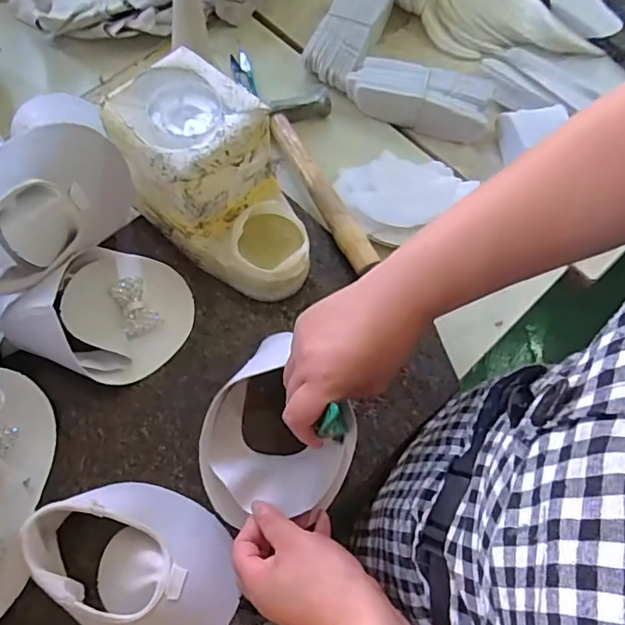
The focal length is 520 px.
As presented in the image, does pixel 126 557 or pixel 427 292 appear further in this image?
pixel 126 557

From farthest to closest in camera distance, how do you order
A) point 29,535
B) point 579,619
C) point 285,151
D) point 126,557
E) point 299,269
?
point 285,151
point 299,269
point 126,557
point 29,535
point 579,619

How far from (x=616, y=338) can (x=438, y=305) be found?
0.137 metres

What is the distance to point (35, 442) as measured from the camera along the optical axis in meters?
0.412

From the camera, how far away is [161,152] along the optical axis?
0.418m

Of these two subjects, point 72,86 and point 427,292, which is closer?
point 427,292

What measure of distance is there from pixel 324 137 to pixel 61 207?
324mm

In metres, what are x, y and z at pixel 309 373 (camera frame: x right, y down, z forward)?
(-0.003, 0.042, 0.347)

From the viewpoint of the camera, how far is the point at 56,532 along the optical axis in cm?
39.0

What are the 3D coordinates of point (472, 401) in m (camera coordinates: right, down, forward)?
(0.114, 0.066, 0.385)

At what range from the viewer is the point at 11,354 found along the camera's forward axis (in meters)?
0.427

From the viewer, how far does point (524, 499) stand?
0.710 ft

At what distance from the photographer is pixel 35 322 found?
16.11 inches

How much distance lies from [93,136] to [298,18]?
0.409 m

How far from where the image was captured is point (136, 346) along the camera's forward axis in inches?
18.20

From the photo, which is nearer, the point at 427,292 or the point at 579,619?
the point at 579,619

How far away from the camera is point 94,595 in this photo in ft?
1.249

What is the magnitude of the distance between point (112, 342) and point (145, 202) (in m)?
0.139

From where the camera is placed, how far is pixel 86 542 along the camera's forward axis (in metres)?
0.401

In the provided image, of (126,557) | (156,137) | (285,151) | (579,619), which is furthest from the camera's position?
(285,151)

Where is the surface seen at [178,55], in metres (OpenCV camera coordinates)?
(-0.118, -0.221, 0.462)

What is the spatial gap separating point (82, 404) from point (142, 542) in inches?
5.18

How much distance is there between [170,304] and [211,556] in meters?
0.228
